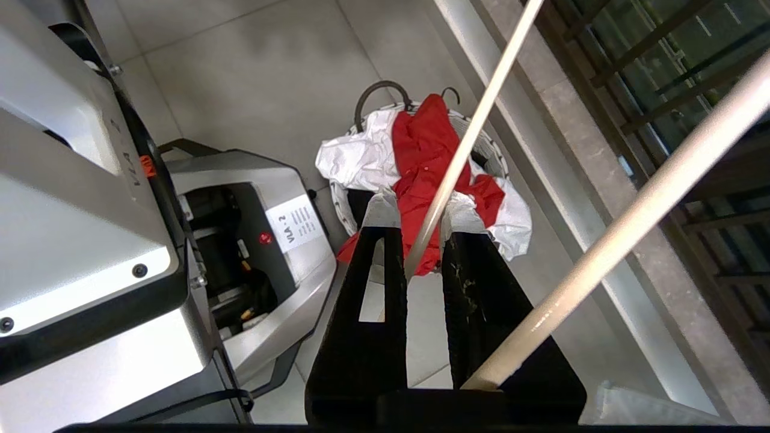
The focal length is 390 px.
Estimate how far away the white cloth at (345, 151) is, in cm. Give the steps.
Physical size ≈ 14.9 cm
Edges: (318, 153), (392, 150)
Size in pixels = √((392 - 318)² + (153 - 150)²) = 74 px
Distance = focal length · physical size / size in pixels = 390 · 14.9 / 74 = 78.5 cm
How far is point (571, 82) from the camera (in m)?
0.927
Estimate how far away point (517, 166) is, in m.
1.170
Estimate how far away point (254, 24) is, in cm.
119.8
